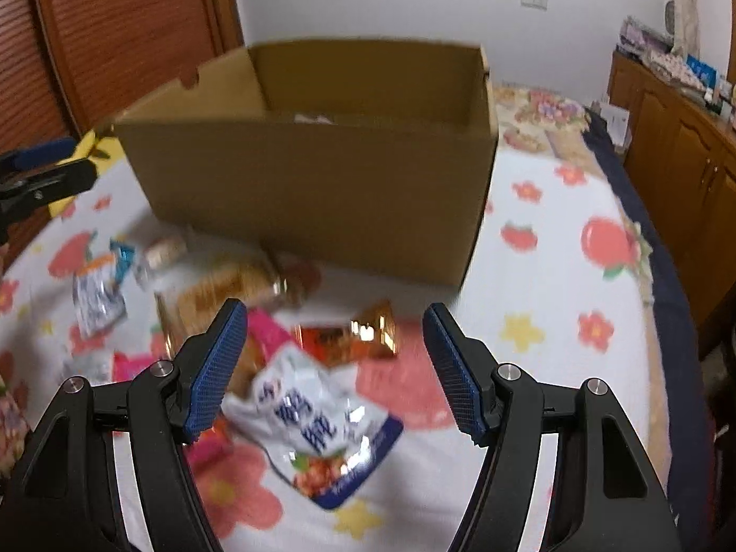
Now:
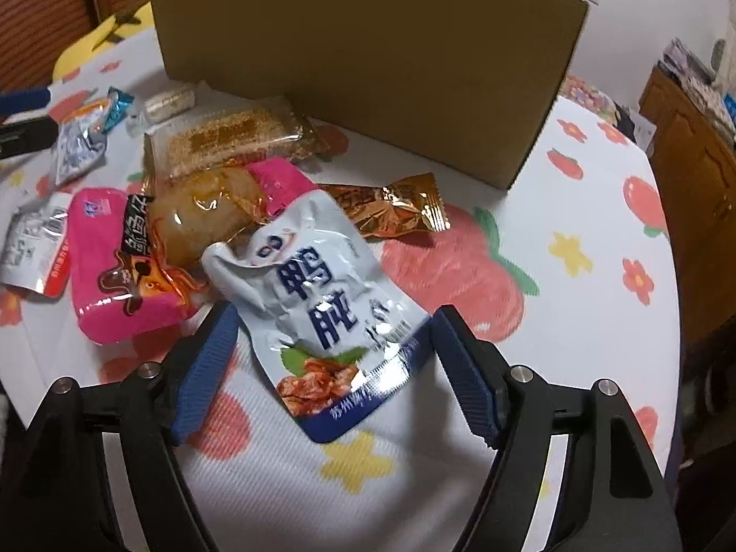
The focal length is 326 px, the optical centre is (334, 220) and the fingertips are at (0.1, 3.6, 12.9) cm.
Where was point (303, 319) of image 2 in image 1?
[299, 437]
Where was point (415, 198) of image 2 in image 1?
[376, 325]
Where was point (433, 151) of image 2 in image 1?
[390, 268]
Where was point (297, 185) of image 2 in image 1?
[279, 339]
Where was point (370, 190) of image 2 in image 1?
[339, 329]
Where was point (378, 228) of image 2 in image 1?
[350, 355]
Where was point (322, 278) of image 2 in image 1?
[305, 409]
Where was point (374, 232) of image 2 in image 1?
[347, 358]
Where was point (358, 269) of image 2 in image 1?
[334, 398]
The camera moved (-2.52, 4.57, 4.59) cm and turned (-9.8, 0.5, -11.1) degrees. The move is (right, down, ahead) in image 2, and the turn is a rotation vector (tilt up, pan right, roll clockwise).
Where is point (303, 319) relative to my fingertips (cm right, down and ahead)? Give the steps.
Same point in image 1: (299, 437)
Lens distortion: too large to triangulate
Depth ≈ 11.0 cm
Right of the camera ≈ -1.1 cm
Down from the camera ≈ 3.5 cm
Offset = (right, down, depth) − fingertips = (-1.1, 3.5, 11.0) − (0.1, 3.6, 12.9) = (-1.2, -0.1, -1.9) cm
Is that point where the fingertips would close? yes
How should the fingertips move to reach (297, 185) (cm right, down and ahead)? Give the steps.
Same point in image 1: (279, 339)
Lens distortion: too large to triangulate
Depth ≈ 14.2 cm
Right of the camera = (x − centre x) × depth / focal length = (297 − 334) × 14.2 / 326 = -1.6 cm
Down from the camera = (y − centre y) × depth / focal length = (185 − 220) × 14.2 / 326 = -1.5 cm
Offset = (right, down, depth) − fingertips = (-1.6, -1.5, 14.2) − (0.1, 3.6, 12.9) = (-1.7, -5.1, 1.3) cm
Is that point where the fingertips would close? no
